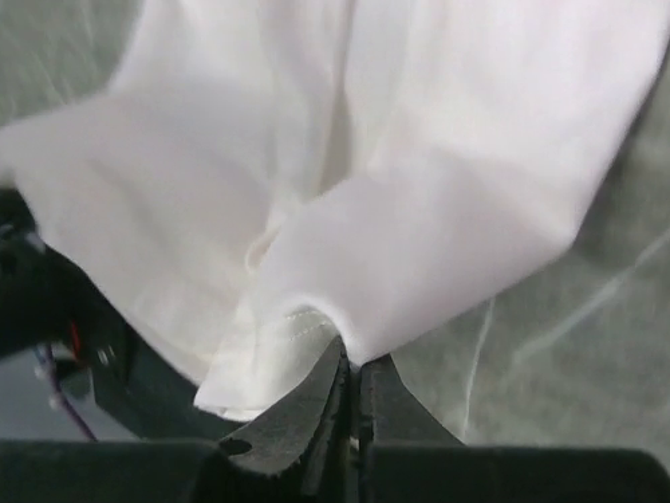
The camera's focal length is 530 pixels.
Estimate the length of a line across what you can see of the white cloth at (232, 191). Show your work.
True size ≈ 21.5 cm
Edges: (22, 191), (595, 191)
Size in the image = 595 - 22 = 573 px
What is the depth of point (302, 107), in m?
0.24
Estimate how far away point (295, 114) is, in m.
0.25
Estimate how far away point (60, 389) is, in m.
0.49
